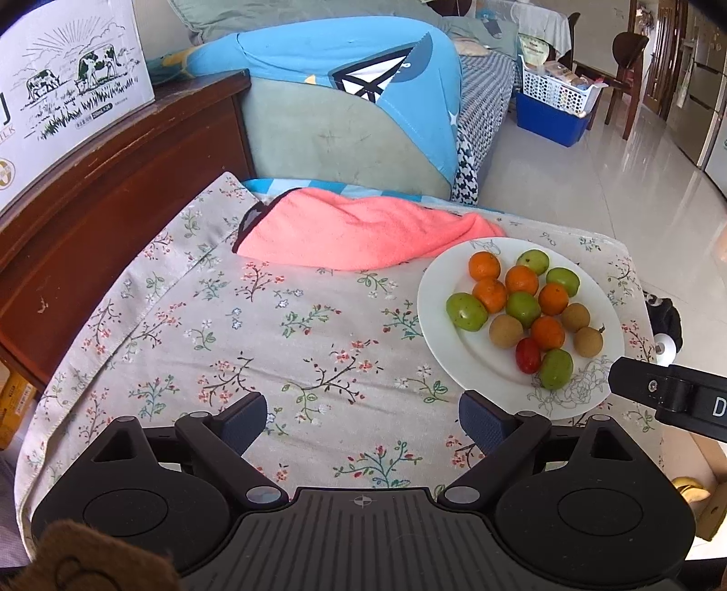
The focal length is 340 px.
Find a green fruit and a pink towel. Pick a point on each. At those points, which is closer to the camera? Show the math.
Green fruit: pixel (465, 310), depth ~ 26.5 cm
Pink towel: pixel (314, 226), depth ~ 34.9 cm
Comparison: 26.5 < 34.9
Closer: green fruit
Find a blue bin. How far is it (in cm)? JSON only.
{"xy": [539, 117], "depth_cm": 132.3}
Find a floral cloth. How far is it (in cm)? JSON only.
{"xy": [198, 325], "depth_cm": 30.0}
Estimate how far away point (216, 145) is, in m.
0.404
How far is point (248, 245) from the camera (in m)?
0.335
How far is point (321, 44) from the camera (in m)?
0.320
